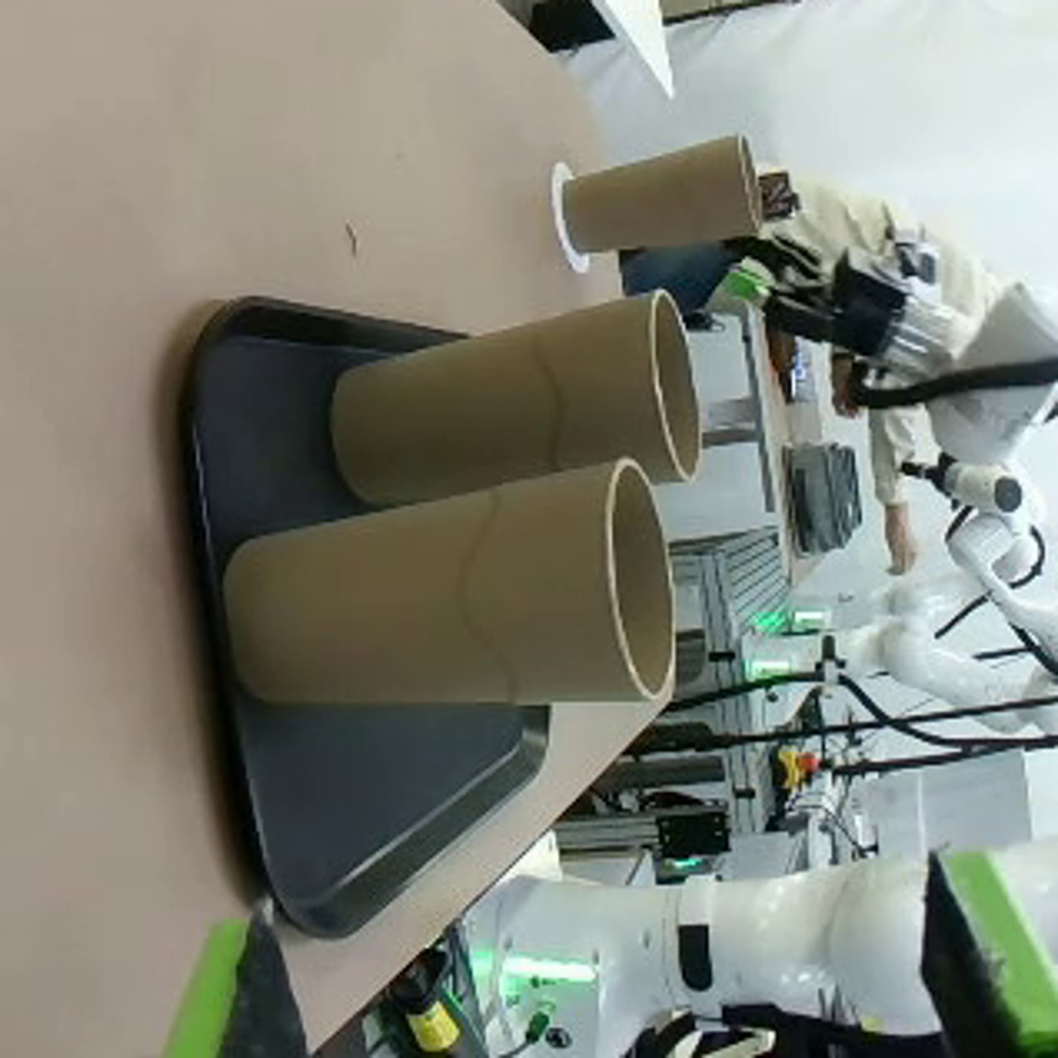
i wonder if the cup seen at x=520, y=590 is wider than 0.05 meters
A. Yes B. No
A. Yes
